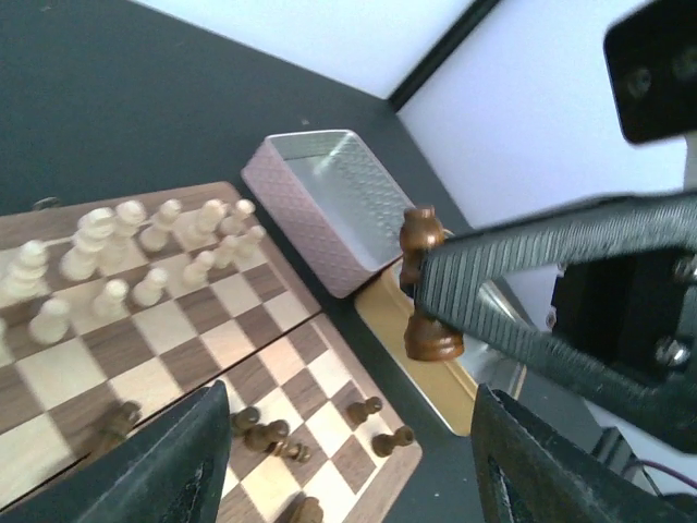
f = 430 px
How far across, left or right, is the small chequered wooden chessboard near (251, 331) from the jaws? No need to be exact. Reply in plain English.
=> About 74 millimetres left.
What's the camera depth reading for the small chequered wooden chessboard near (251, 331)? No need to be exact. Reply in plain English.
=> Around 306 millimetres.
